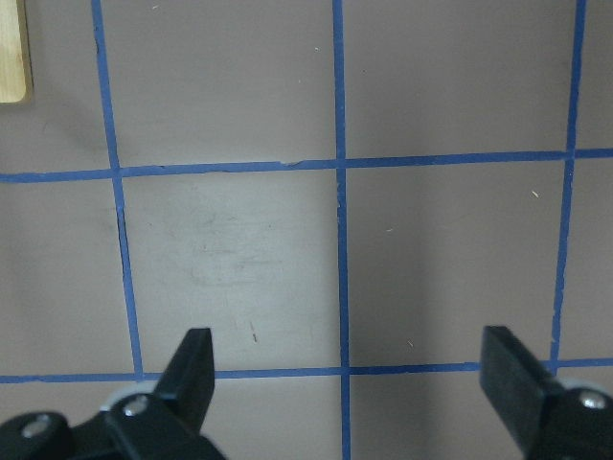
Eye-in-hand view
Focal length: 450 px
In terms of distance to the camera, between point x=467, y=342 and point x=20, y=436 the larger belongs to point x=467, y=342.
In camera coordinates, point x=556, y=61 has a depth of 17.6 in.
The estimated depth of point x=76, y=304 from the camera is 19.7 in.
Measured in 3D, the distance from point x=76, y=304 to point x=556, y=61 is 22.5 in.
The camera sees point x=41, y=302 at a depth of 19.7 in.
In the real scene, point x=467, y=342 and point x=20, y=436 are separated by 19.1 in, point to point.
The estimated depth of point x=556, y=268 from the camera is 19.2 in.
